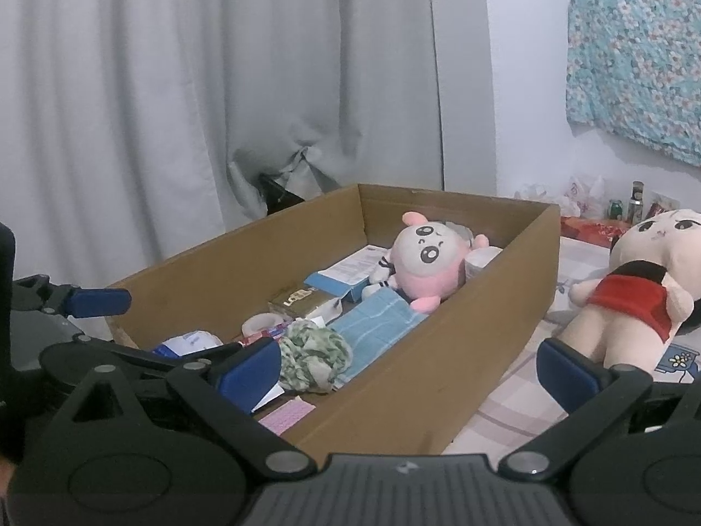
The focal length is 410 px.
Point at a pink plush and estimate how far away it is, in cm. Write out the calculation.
Location: (427, 253)
Edges: (409, 298), (448, 226)
Size in the image = √((448 - 409)² + (298 - 226)²) = 82 px
True size ≈ 8.5 cm
Depth = focal length × true size / size in the image = 410 × 8.5 / 82 = 42.5 cm
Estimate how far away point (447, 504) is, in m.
0.047
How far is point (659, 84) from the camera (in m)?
1.323
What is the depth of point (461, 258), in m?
0.420
